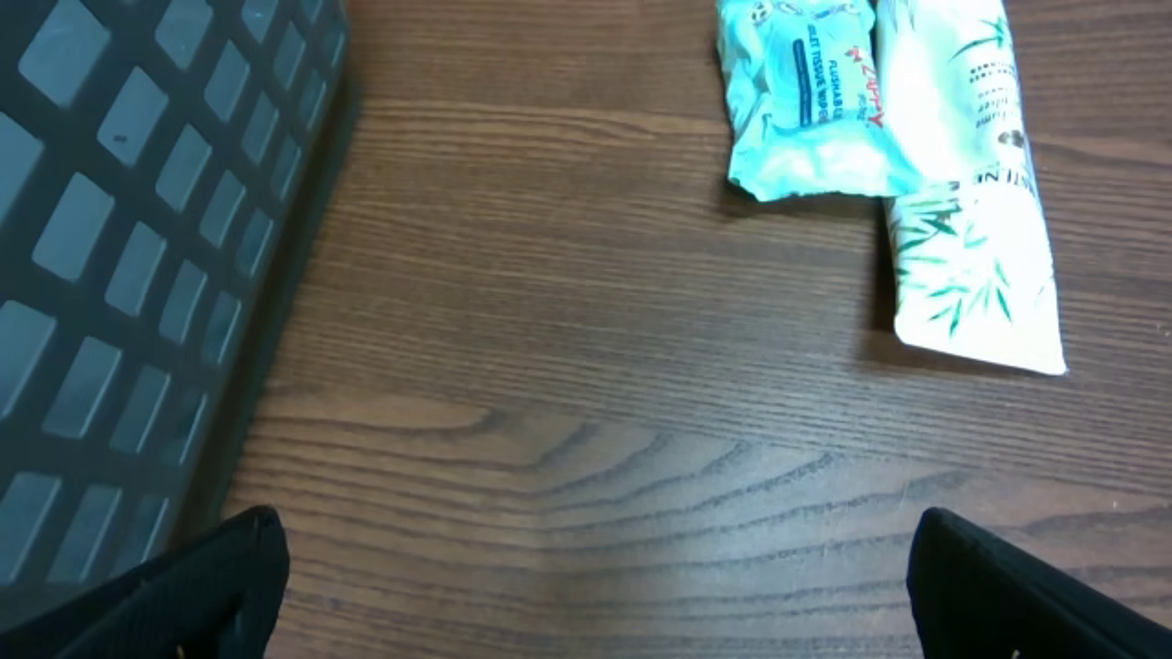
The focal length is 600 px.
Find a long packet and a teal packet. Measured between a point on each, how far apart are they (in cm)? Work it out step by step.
Long packet: at (965, 226), depth ≈ 22.5 cm
Teal packet: at (812, 136), depth ≈ 24.5 cm
Offset in the image plane ≈ 6.6 cm
Depth offset = 24.5 - 22.5 = 2.0 cm
Straight-line distance = √(offset in the image plane² + depth offset²) = √(6.6² + 2.0²) = 6.9 cm
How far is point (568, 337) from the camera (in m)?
0.256
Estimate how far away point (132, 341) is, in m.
0.165
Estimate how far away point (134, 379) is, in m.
0.168
